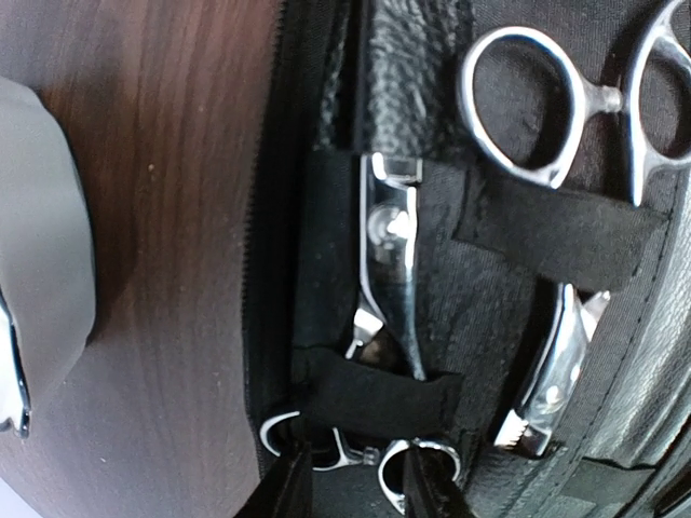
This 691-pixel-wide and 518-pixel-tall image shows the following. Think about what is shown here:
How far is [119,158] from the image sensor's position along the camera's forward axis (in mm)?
88

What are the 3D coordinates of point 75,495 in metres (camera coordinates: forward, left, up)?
(0.195, 0.227, -0.183)

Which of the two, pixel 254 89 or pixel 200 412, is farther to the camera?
pixel 200 412

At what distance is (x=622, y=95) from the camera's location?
0.167 feet

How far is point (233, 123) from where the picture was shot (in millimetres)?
79

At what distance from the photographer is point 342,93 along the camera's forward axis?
64mm

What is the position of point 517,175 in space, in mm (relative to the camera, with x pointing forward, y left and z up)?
(59, -29, 17)

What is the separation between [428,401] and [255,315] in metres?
0.05

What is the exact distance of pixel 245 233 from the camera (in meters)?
0.09

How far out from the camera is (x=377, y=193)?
0.07 m

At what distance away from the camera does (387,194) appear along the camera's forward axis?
0.07 m

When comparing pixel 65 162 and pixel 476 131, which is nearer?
pixel 476 131

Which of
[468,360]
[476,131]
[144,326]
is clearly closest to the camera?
[476,131]

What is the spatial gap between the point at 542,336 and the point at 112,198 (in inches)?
4.83

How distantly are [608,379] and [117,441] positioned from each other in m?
0.20

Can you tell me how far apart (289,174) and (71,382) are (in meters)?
0.15

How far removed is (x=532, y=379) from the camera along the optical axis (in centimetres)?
7.3

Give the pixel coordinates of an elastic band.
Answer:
[378, 394]
